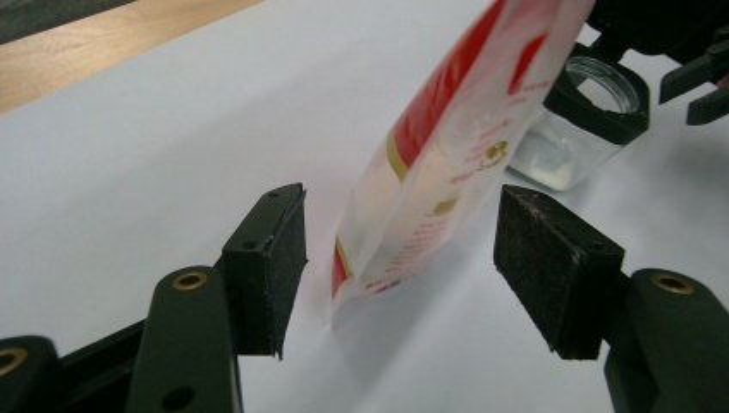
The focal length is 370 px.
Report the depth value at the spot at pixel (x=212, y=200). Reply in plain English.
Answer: Its depth is about 23.6 cm.
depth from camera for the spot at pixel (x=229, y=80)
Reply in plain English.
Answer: Maybe 28.8 cm.
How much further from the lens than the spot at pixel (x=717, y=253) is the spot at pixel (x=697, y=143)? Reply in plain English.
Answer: About 7.2 cm further away.
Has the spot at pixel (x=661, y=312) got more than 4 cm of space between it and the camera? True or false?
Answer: True
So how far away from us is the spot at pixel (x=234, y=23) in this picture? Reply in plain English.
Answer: 32.2 cm from the camera.
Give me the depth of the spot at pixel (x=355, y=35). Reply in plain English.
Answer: The camera is 35.1 cm from the spot at pixel (x=355, y=35).
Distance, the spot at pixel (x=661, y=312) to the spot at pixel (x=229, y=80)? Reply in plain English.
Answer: ~29.8 cm
